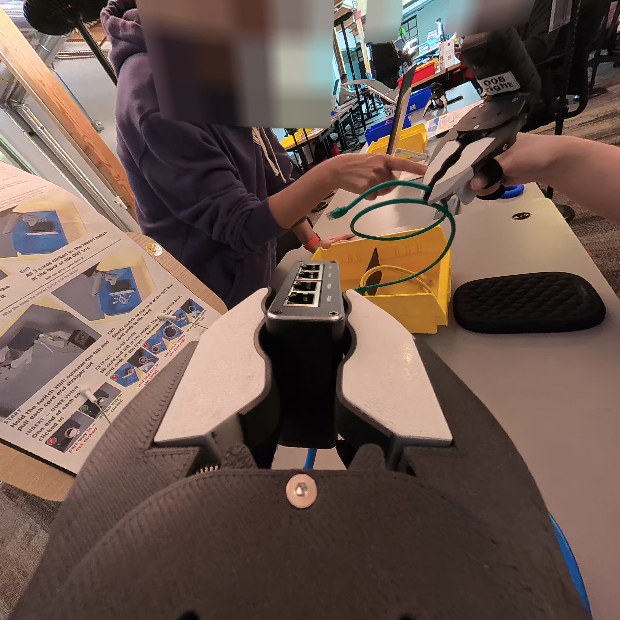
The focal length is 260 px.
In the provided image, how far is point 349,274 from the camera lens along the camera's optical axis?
2.202 ft

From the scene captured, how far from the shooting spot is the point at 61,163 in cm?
355.5

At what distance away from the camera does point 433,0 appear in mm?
4232

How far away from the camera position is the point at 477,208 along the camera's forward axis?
755 mm

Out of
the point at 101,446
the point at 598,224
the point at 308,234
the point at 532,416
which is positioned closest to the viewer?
the point at 101,446

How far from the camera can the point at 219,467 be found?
6.6 cm

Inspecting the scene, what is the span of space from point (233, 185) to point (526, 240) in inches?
24.74

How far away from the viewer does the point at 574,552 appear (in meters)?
0.23

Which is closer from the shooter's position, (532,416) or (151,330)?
(532,416)

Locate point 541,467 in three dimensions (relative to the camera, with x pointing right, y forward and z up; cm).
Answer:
(24.5, 27.5, -16.6)

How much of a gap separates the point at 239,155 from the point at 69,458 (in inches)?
25.25

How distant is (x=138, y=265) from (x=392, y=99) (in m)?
2.25

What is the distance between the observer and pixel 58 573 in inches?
1.71

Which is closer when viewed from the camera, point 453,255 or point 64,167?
point 453,255

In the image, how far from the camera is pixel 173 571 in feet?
0.13

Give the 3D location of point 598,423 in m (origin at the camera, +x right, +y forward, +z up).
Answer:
(0.315, 0.284, -0.124)

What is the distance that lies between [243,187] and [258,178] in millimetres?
133

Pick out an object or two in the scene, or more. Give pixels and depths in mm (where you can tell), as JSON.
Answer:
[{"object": "yellow cord", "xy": [389, 268]}, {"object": "purple hoodie", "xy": [188, 188], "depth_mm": 542}, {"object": "dark ethernet switch", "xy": [305, 302], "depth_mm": 101}]
